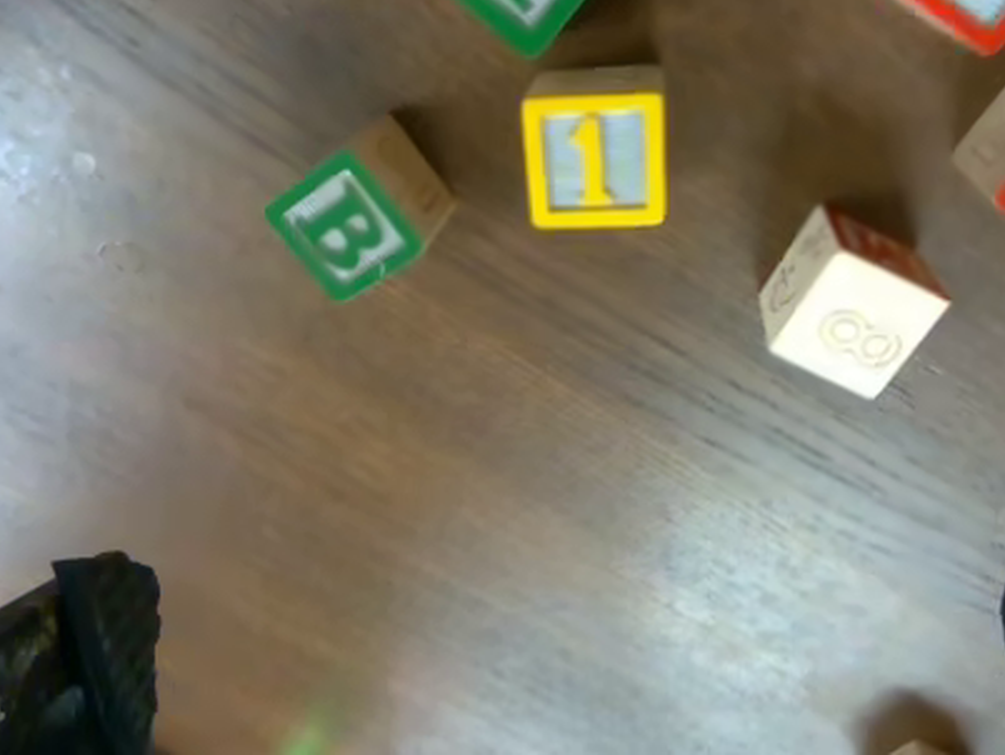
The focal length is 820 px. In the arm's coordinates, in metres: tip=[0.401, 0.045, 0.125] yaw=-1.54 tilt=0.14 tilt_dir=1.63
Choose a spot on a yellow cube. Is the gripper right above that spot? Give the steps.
Yellow cube: pixel (593, 153)
Spot straight below the gripper: (625, 210)
Offset right in the picture ≈ -0.006 m
Offset up in the picture ≈ 0.024 m
Picture right, in the arm's axes = (cos(yaw), sin(yaw)) = (cos(-1.54), sin(-1.54)) = (0.031, -1.000)
Picture up, in the arm's axes = (-sin(yaw), cos(yaw)) = (1.000, 0.031)
Move = offset right · picture right + offset up · picture up = -0.006 · (0.031, -1.000) + 0.024 · (1.000, 0.031) = (0.024, 0.007) m
New position = tip + move = (0.401, 0.045) + (0.024, 0.007) = (0.425, 0.052) m
Distance to move = √(0.024² + 0.007²) = 0.025 m
Lined up (within 0.02 m)? 0.025 ≥ 0.02, so no
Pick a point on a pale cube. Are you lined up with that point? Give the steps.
Pale cube: pixel (853, 306)
Spot straight below the gripper: (625, 210)
Offset right in the picture ≈ 0.054 m
Offset up in the picture ≈ -0.009 m
Picture right, in the arm's axes = (cos(yaw), sin(yaw)) = (cos(-1.54), sin(-1.54)) = (0.031, -1.000)
Picture up, in the arm's axes = (-sin(yaw), cos(yaw)) = (1.000, 0.031)
Move = offset right · picture right + offset up · picture up = 0.054 · (0.031, -1.000) + (-0.009) · (1.000, 0.031) = (-0.007, -0.054) m
New position = tip + move = (0.401, 0.045) + (-0.007, -0.054) = (0.394, -0.009) m
Distance to move = √((-0.007)² + (-0.054)²) = 0.054 m
Lined up (within 0.02 m)? 0.054 ≥ 0.02, so no
